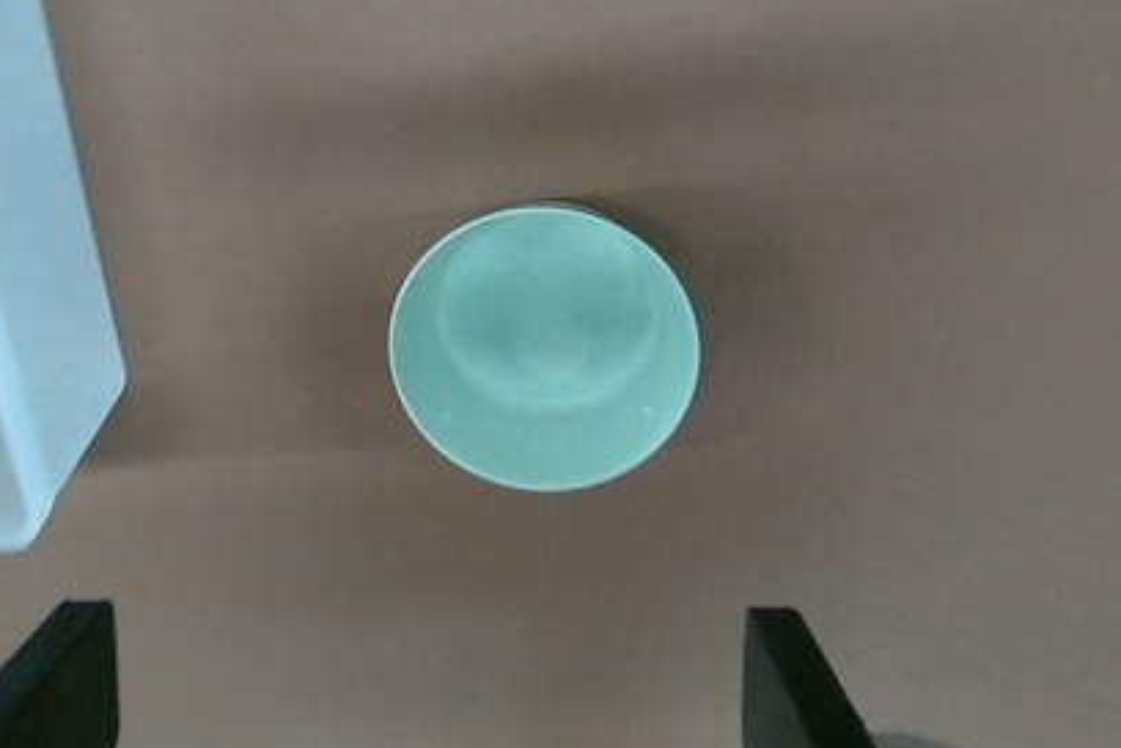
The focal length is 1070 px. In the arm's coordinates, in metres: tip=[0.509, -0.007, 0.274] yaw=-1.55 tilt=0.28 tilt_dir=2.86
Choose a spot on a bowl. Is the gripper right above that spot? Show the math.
Bowl: at (542, 345)
Spot straight below the gripper: (535, 129)
Gap right in the image ~ 0.002 m
Gap up in the image ~ -0.095 m
Image right, in the arm's axes = (cos(yaw), sin(yaw)) = (cos(-1.55), sin(-1.55)) = (0.021, -1.000)
Image up, in the arm's axes = (-sin(yaw), cos(yaw)) = (1.000, 0.021)
Move = gap right * image right + gap up * image up = 0.002 * (0.021, -1.000) + (-0.095) * (1.000, 0.021) = (-0.095, -0.004) m
Target = tip + move = (0.509, -0.007) + (-0.095, -0.004) = (0.414, -0.011) m
Distance to move = sqrt((-0.095)**2 + (-0.004)**2) = 0.095 m
Lined up (within 0.02 m)? 0.095 >= 0.02, so no
